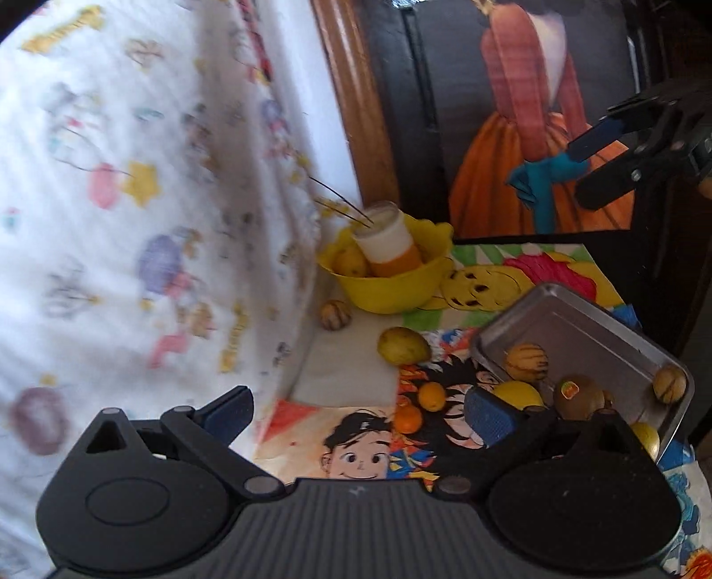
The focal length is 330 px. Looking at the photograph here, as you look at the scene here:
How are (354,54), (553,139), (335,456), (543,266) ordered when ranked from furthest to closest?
(553,139)
(543,266)
(354,54)
(335,456)

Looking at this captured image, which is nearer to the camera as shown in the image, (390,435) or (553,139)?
(390,435)

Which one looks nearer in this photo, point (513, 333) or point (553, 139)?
point (513, 333)

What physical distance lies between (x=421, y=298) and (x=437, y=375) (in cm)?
13.8

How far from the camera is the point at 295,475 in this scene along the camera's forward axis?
1.102 feet

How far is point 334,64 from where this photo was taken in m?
0.459

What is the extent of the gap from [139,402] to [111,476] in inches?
5.41

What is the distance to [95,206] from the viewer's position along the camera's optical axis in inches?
5.32

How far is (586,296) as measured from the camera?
0.453 metres

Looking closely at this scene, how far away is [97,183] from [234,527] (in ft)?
0.631

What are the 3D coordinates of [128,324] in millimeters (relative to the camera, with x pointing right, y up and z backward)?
(-134, -9, -158)

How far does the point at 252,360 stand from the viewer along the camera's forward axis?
28.9 centimetres

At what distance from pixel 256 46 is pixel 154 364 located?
455mm

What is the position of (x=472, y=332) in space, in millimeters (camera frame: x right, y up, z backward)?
(162, -32, -449)

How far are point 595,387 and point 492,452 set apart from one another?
310 mm

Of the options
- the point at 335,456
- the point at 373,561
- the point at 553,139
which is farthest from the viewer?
the point at 553,139

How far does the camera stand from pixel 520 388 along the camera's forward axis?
1.012 ft

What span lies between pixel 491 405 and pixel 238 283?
0.233 m

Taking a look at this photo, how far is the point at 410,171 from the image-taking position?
78.1 centimetres

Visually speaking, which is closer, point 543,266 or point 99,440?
point 99,440

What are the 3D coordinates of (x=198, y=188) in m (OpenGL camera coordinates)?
(-0.120, 0.090, -0.214)

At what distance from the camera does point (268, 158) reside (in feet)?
1.210

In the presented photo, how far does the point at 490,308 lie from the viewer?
487 millimetres
